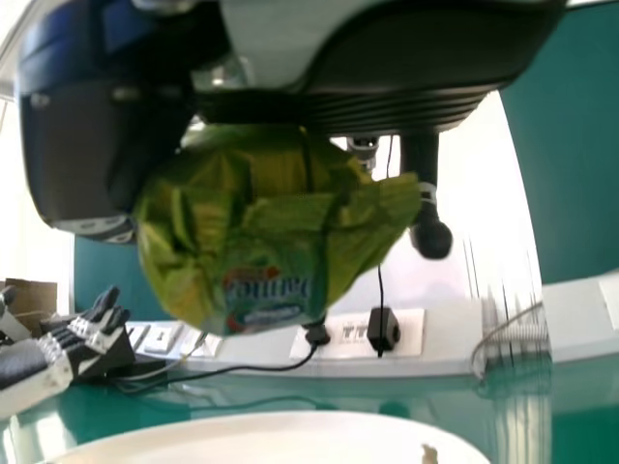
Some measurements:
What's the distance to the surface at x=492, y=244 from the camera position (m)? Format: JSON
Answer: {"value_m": 0.562}
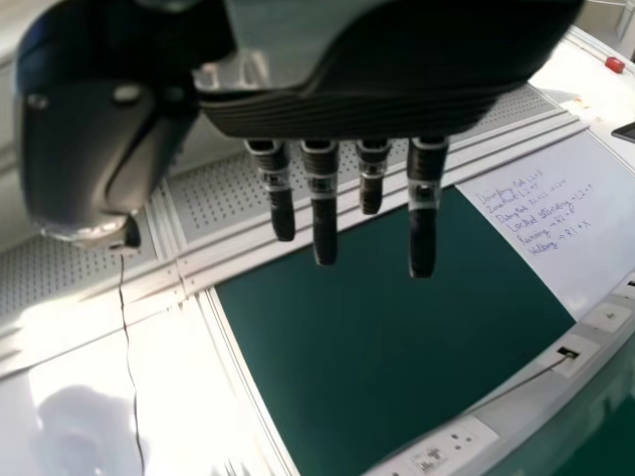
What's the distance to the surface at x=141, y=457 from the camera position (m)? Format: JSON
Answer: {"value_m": 0.594}
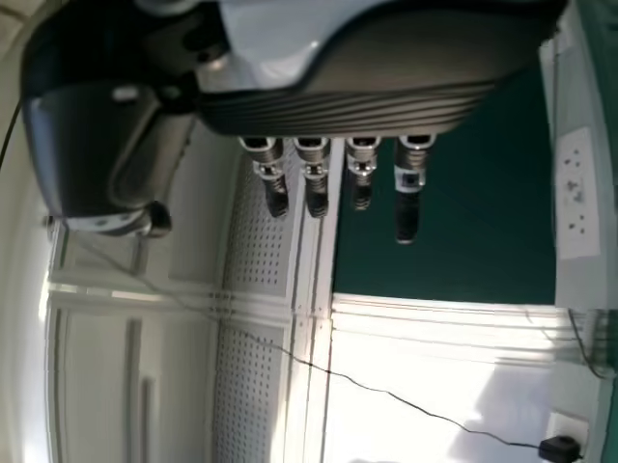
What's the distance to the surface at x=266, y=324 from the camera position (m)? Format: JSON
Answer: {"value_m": 0.937}
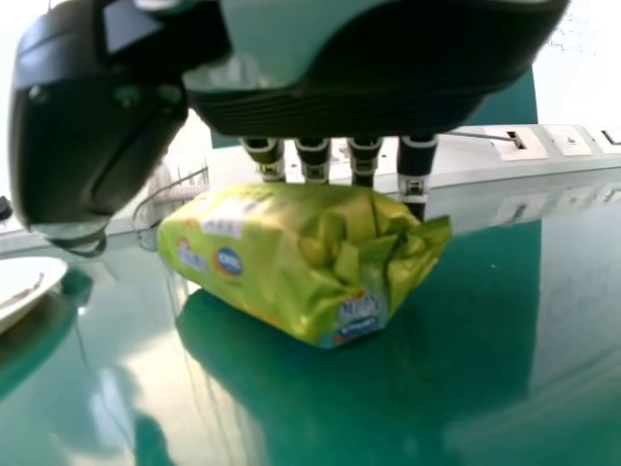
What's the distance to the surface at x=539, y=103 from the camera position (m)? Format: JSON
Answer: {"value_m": 0.689}
